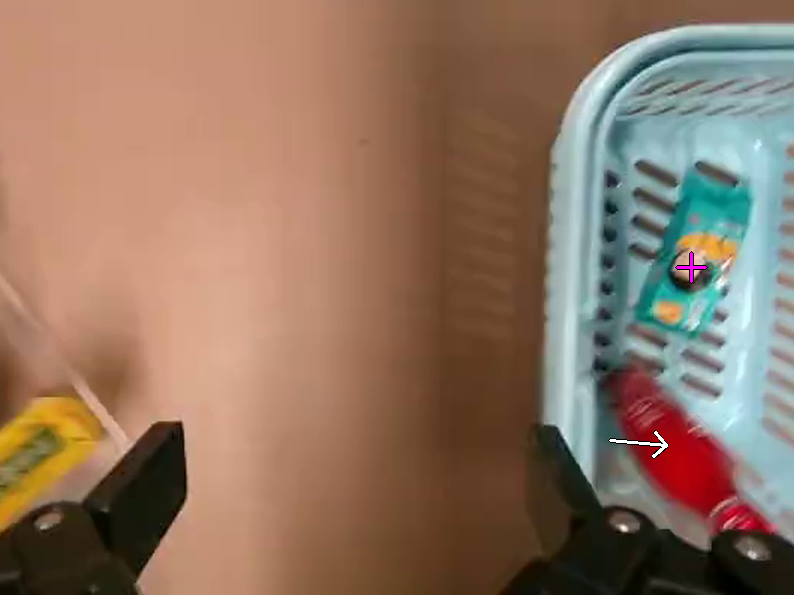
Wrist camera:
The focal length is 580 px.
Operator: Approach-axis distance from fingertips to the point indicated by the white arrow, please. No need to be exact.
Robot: ~22 centimeters
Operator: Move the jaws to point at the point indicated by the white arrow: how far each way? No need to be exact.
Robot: 19 centimeters right, then 11 centimeters down
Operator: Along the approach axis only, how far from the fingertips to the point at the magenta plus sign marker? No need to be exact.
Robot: ~27 centimeters
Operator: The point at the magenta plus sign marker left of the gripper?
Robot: No
